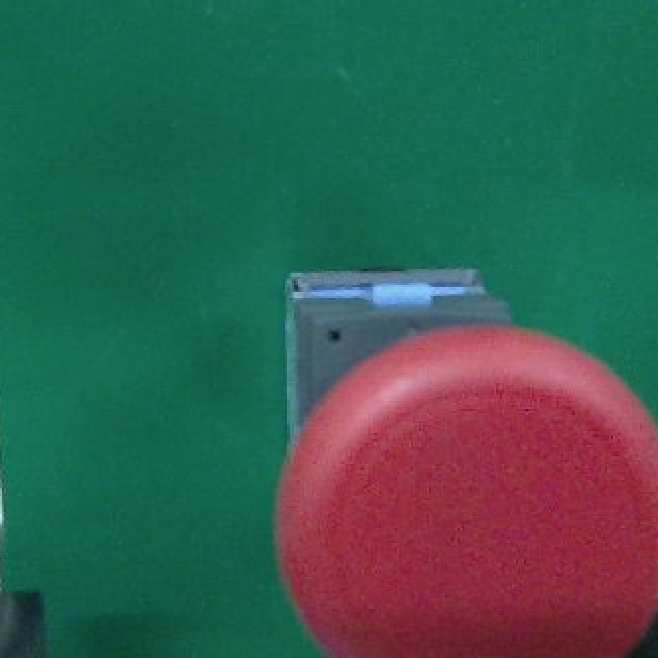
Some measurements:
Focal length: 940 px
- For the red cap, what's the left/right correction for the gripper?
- right by 0.5 inches
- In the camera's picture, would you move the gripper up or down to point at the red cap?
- up
